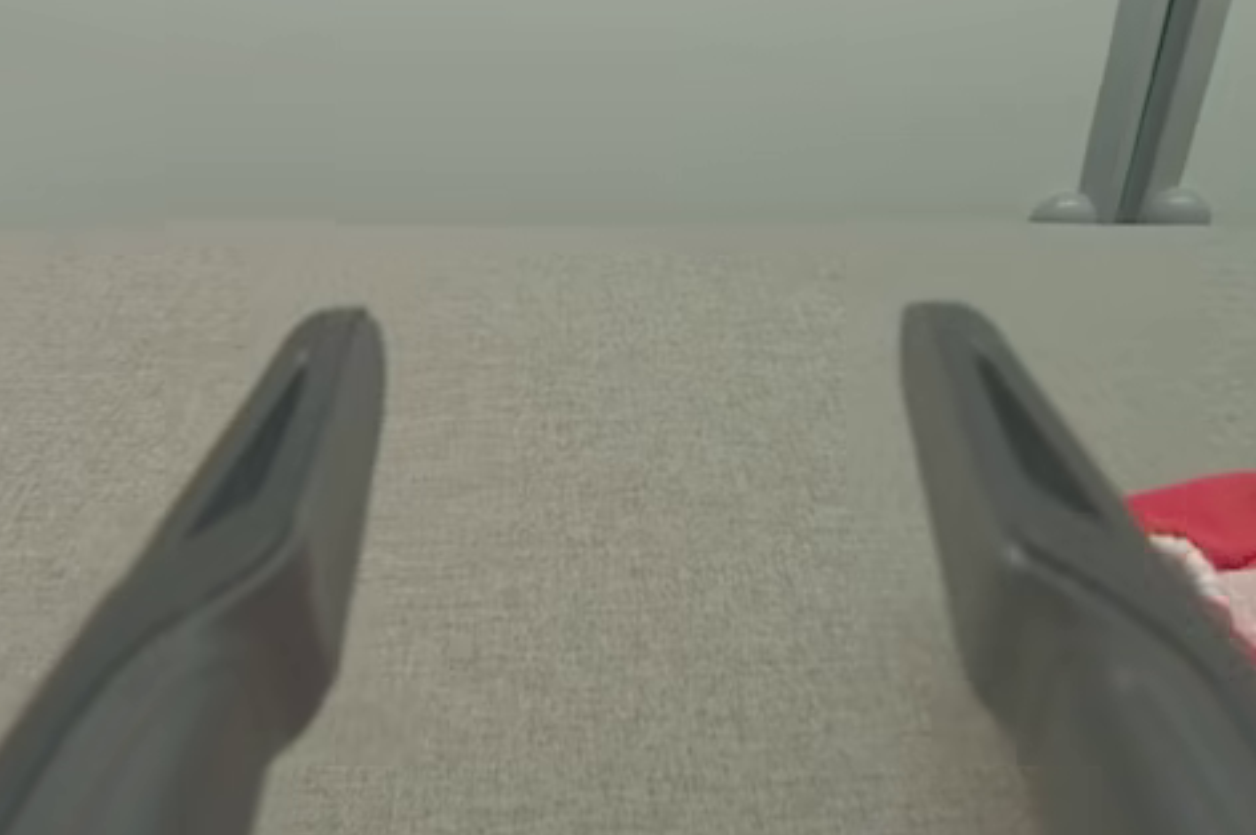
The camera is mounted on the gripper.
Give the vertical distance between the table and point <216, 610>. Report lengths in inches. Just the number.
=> 6.0
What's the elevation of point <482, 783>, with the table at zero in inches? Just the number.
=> 0.0
